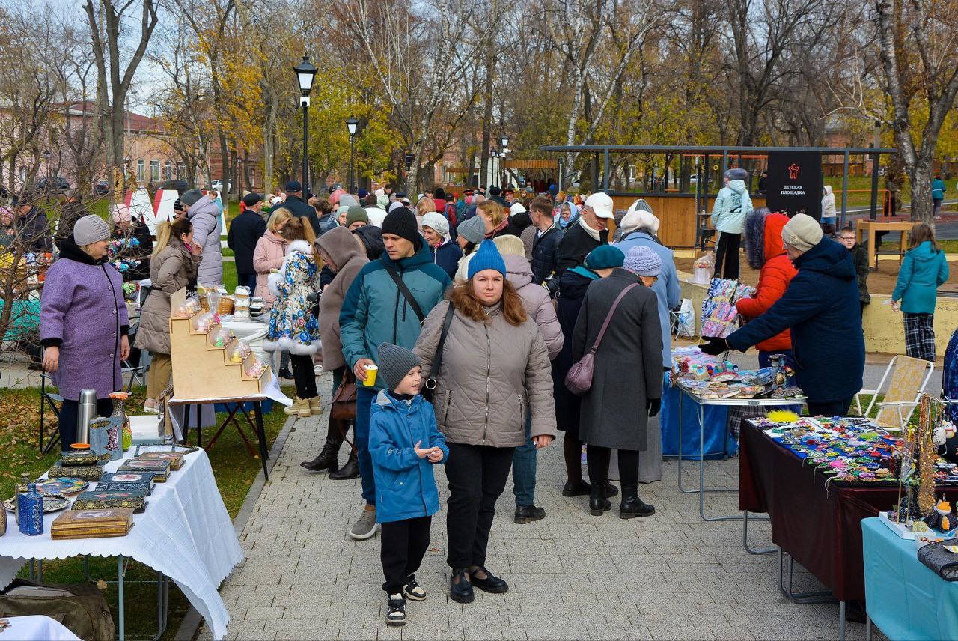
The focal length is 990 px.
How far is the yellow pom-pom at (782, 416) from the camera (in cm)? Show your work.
Edge pixels: (766, 416), (799, 416)
Real size ≈ 18.5 cm
Size in pixels = 799 - 766 = 33 px
Distance from the camera = focal length × real size / size in pixels = 990 × 18.5 / 33 = 555.0 cm
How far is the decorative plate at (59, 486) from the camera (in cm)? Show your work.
Edge pixels: (35, 485), (88, 485)
Real size ≈ 23.6 cm
Size in pixels = 88 - 35 = 53 px
Distance from the camera = focal length × real size / size in pixels = 990 × 23.6 / 53 = 440.8 cm
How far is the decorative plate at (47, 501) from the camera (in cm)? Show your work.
Edge pixels: (3, 504), (69, 504)
Real size ≈ 28.8 cm
Size in pixels = 69 - 3 = 66 px
Distance from the camera = focal length × real size / size in pixels = 990 × 28.8 / 66 = 432.0 cm
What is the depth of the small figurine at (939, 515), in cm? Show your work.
Edge pixels: (941, 499), (941, 532)
Real size ≈ 13.2 cm
Size in pixels = 532 - 499 = 33 px
Distance from the camera = focal length × real size / size in pixels = 990 × 13.2 / 33 = 396.0 cm
